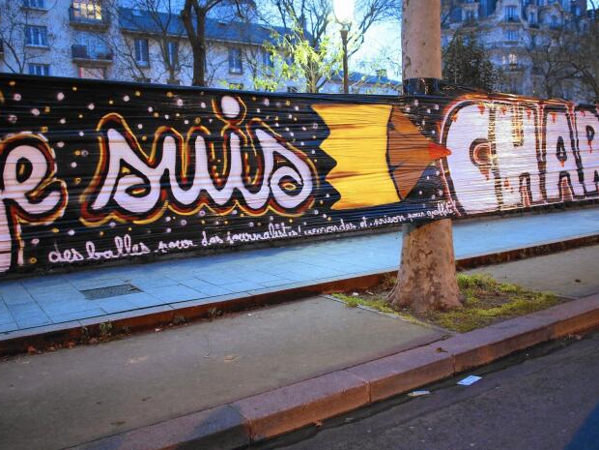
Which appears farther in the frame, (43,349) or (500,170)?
(500,170)

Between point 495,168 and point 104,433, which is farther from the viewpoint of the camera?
point 495,168

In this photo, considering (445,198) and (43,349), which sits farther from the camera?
(445,198)

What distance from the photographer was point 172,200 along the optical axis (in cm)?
471

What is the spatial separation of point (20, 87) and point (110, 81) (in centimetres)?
69

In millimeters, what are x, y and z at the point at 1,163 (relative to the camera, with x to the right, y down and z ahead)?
(-2281, -472, 3953)

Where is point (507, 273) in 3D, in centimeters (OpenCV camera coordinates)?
(326, 76, 793)

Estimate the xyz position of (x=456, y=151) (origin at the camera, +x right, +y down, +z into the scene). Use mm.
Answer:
(2008, -936, 6531)

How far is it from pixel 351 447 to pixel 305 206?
8.92ft

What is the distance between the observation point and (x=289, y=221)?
17.7ft

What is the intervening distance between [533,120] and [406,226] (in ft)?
10.2

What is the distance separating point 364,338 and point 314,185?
1.71 m

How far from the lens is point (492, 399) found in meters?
4.01

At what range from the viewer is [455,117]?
643 centimetres

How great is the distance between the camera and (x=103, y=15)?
32643 millimetres

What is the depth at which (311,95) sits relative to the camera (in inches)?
217

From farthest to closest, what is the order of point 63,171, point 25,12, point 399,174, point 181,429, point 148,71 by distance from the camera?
point 148,71, point 25,12, point 399,174, point 63,171, point 181,429

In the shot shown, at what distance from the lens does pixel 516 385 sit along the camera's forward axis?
4.25 metres

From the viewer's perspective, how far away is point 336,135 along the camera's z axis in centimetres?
571

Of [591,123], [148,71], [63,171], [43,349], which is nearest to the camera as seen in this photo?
[63,171]

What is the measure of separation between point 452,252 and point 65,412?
14.4 ft

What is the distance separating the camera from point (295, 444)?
3469 millimetres

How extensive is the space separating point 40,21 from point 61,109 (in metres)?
43.3
